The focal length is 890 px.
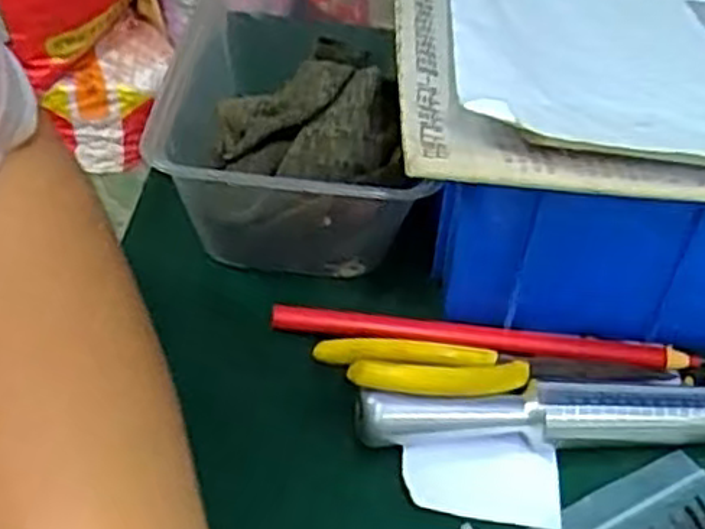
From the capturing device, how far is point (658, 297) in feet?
1.093

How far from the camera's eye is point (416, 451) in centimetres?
30.0

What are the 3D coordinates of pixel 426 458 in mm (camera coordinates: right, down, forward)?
(25, 66, 300)

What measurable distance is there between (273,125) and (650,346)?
0.552 ft

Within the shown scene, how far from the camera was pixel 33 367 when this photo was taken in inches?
8.16

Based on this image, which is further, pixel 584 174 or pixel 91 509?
pixel 584 174

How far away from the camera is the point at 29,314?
216 millimetres

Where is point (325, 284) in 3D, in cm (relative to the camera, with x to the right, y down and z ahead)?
(-1.1, 0.8, 36.4)

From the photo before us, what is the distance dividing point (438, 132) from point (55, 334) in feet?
0.434

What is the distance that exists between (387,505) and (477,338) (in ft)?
0.254

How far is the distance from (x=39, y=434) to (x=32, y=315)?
33 millimetres

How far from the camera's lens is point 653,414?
0.304 m

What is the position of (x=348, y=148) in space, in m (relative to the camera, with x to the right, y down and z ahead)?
(-0.001, -0.044, 0.342)

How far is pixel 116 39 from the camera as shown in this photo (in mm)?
1763

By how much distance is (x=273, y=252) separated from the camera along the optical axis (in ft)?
1.182

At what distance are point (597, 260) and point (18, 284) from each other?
0.202 m

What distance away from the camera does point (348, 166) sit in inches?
13.49

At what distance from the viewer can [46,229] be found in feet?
0.779

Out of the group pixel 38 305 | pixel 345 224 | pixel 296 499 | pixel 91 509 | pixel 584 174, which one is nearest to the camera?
pixel 91 509

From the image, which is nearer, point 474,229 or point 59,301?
point 59,301

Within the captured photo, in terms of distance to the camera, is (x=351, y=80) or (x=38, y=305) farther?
(x=351, y=80)

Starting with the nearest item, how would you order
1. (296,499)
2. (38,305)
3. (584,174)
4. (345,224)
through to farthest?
(38,305) < (584,174) < (296,499) < (345,224)

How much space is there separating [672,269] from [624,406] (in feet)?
0.187
